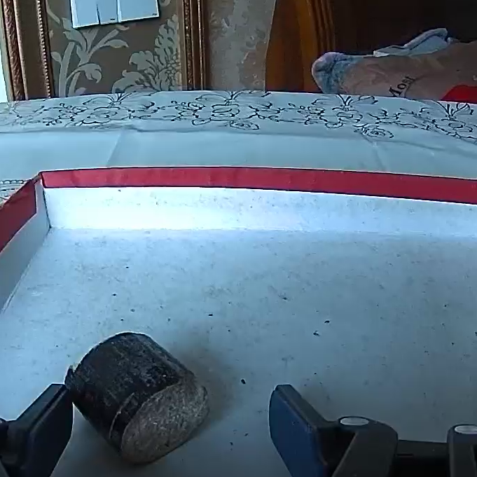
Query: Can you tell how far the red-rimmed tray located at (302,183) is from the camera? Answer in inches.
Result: 10.6 inches
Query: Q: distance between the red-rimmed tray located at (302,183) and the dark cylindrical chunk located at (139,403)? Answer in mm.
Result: 170 millimeters
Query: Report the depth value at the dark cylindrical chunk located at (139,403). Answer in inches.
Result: 5.6 inches
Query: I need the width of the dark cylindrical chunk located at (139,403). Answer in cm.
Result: 4.1 centimeters
